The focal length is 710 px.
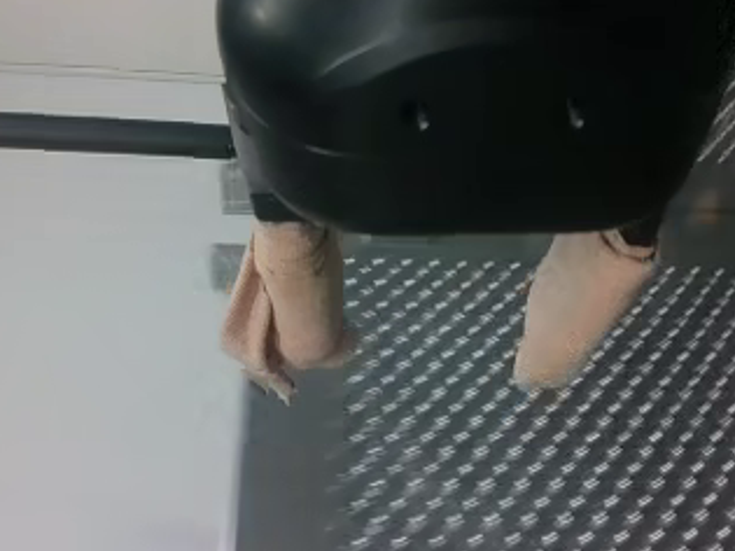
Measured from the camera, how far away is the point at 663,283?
20.09 inches

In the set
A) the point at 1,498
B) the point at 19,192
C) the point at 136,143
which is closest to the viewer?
the point at 1,498

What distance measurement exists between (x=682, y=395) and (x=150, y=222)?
38.9 centimetres

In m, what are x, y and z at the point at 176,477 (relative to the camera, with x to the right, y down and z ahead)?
(-0.104, 0.110, 0.389)

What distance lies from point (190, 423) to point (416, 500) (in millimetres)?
139

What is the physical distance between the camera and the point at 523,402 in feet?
1.397

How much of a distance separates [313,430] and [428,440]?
0.214ft

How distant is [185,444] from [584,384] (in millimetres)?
244

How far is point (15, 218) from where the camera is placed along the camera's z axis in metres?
0.522

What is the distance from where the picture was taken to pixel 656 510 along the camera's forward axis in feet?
1.262

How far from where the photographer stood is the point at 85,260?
0.499 meters

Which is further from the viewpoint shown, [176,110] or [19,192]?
[176,110]

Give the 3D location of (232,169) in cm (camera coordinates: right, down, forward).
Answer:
(-10.8, -8.5, 57.6)

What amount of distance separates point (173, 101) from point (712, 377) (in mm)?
495

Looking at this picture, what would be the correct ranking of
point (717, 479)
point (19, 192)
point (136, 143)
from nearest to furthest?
point (717, 479) → point (19, 192) → point (136, 143)

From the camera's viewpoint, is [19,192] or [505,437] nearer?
[505,437]

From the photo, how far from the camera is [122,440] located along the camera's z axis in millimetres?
403

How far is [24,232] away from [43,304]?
0.241 ft

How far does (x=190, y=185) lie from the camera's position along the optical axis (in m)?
0.571

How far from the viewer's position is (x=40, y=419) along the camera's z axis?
16.11 inches

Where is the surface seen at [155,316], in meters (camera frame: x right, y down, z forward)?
(-0.138, 0.027, 0.470)

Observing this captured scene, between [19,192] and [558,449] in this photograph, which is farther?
[19,192]

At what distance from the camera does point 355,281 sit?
48.1cm
